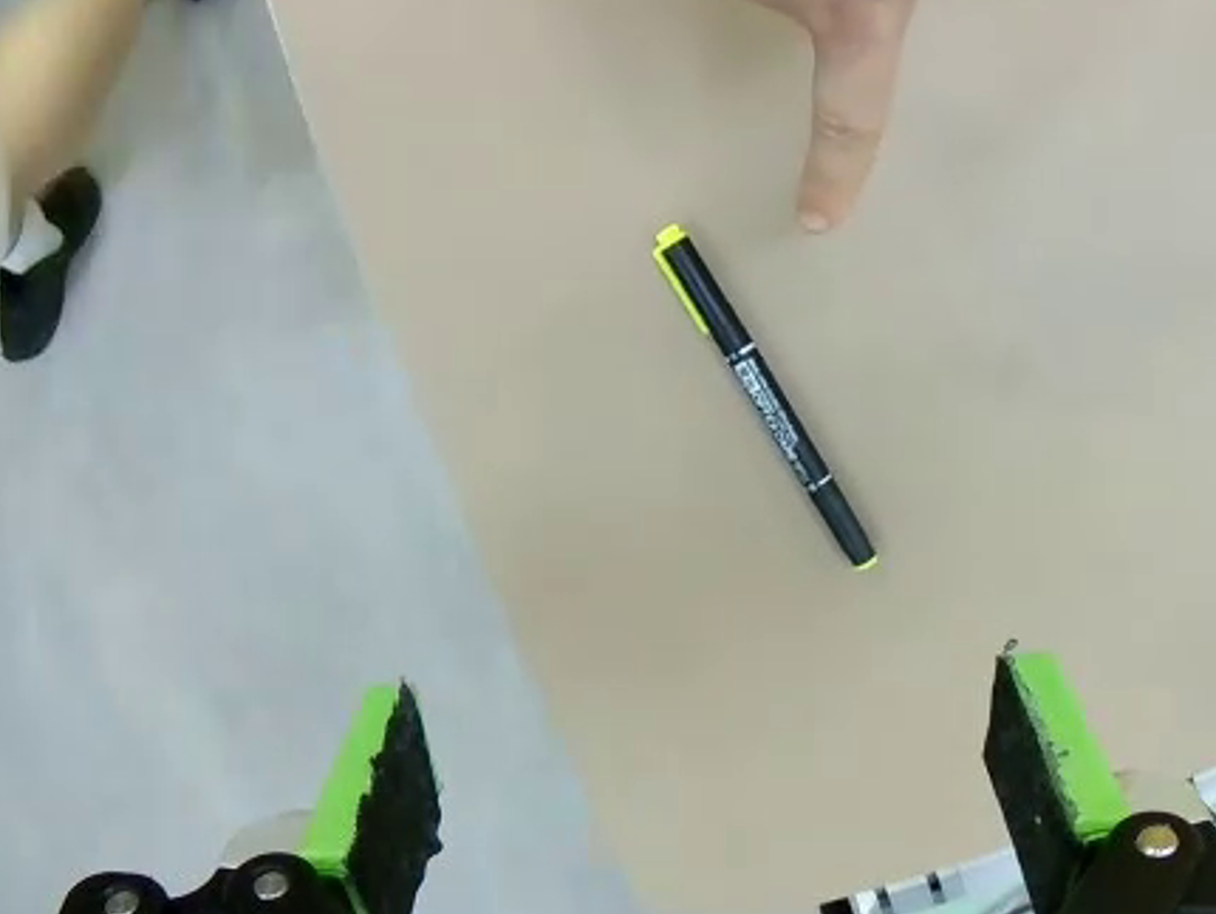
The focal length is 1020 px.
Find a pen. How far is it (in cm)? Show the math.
Pixel: (674, 256)
Endpoints: (661, 231), (871, 567)
Size in the image = √((871 - 661)² + (567 - 231)²) = 396 px
Real size ≈ 13.5 cm
Distance = focal length · real size / size in the image = 1020 · 13.5 / 396 = 34.8 cm
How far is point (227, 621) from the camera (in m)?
1.37
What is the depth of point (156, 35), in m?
1.28
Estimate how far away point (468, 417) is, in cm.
36.4
